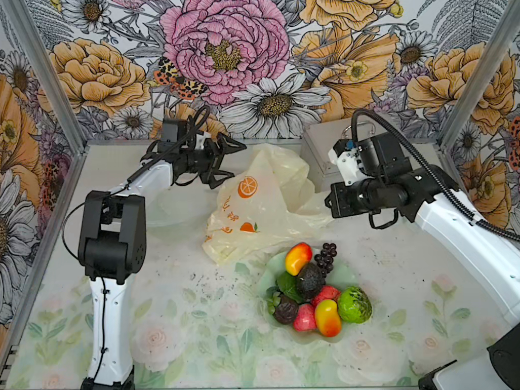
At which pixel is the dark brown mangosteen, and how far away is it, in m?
(286, 311), 0.808 m
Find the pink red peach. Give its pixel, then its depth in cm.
(305, 320), 81.5 cm
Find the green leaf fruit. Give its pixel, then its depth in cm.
(287, 283), 86.4 cm
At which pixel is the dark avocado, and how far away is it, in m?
(312, 278), 0.830 m
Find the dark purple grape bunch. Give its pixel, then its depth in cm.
(324, 259), 90.5 cm
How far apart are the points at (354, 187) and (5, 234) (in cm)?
79.7
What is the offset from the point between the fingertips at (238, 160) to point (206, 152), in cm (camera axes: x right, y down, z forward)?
-7.6, -1.8, -6.8
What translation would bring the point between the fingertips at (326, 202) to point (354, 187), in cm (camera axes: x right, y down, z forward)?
2.8, -3.6, -11.6
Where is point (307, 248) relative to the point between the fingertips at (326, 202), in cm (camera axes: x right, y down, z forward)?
-2.9, 11.2, 7.7
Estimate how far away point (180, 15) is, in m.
0.974
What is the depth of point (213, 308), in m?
0.893
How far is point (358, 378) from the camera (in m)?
0.803
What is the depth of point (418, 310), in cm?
90.4
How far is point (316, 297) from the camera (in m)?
0.838
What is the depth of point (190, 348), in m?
0.837
